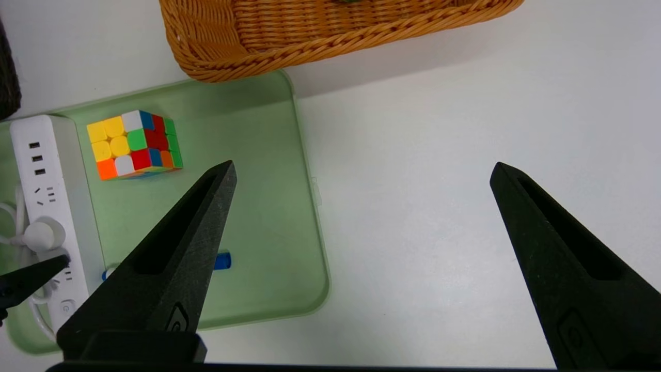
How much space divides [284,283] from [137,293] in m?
0.310

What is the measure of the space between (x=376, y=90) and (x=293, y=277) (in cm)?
22.0

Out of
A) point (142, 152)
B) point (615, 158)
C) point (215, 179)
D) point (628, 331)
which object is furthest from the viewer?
point (615, 158)

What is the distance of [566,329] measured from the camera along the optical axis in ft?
0.250

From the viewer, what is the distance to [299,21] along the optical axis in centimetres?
34.1

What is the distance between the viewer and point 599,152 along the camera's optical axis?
33.6 centimetres

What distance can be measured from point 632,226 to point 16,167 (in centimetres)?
67.3

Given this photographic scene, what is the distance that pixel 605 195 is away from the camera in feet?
1.103

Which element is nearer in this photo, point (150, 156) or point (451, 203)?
point (150, 156)

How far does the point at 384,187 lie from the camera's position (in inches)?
13.95

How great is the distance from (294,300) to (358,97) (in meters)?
0.229

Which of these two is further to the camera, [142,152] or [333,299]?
[333,299]

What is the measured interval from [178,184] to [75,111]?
0.472 feet

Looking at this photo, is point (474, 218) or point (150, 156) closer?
point (150, 156)

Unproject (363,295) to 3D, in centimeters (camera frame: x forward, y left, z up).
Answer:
(36.0, -3.3, -11.5)

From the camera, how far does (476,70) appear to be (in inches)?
13.50

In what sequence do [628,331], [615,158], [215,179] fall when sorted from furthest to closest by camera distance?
[615,158] → [215,179] → [628,331]

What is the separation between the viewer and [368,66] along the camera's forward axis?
0.352 metres

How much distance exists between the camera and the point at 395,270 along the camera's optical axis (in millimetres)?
356

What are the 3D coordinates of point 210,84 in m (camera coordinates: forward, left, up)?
(0.364, 0.133, 0.113)

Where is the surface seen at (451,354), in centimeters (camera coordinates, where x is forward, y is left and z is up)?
(35.4, -12.6, -17.7)

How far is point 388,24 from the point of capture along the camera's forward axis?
259 mm

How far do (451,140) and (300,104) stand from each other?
163 mm
